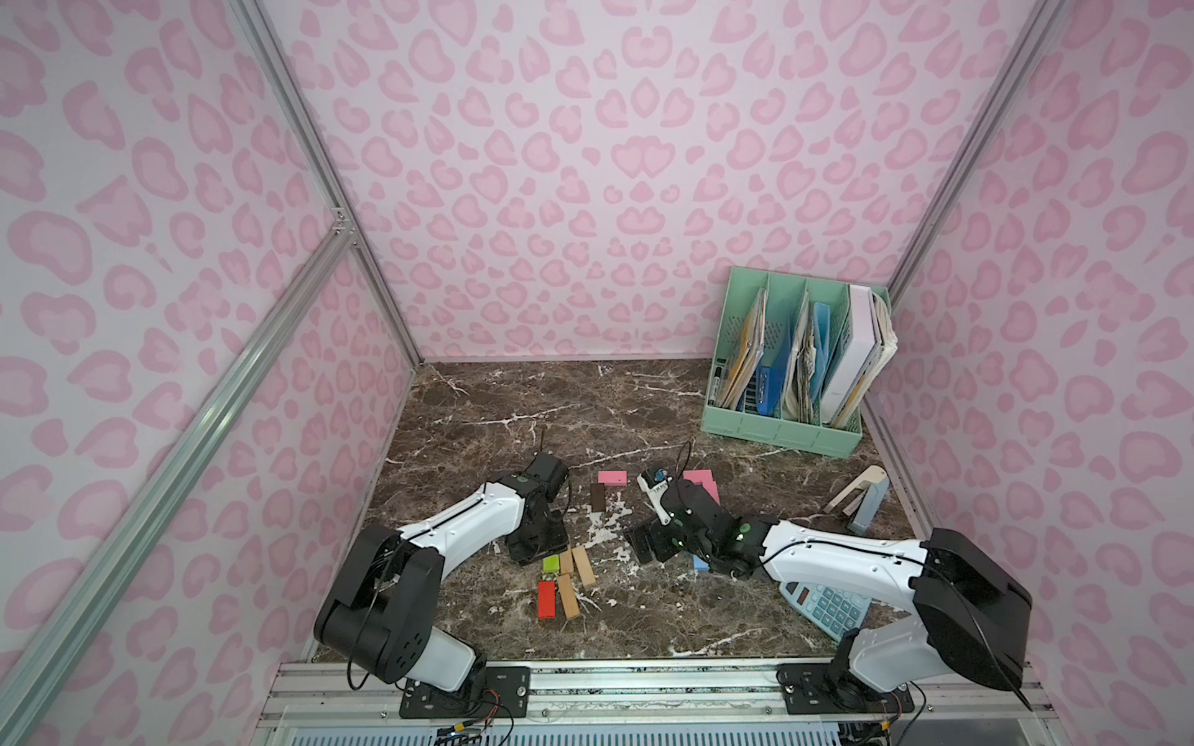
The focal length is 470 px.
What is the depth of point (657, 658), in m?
0.786
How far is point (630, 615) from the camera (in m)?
0.832
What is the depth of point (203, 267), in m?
0.652
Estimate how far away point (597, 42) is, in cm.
76.5
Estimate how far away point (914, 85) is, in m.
0.799
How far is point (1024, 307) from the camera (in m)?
0.786
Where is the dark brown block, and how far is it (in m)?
(598, 490), 0.974 m
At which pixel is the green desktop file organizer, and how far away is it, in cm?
(791, 359), 93.3 cm
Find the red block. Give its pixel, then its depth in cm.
(546, 592), 85.7 cm
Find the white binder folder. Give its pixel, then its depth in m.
(860, 346), 0.898 m
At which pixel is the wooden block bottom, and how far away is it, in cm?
(568, 598), 84.0 cm
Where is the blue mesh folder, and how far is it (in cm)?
(769, 377), 117.5 cm
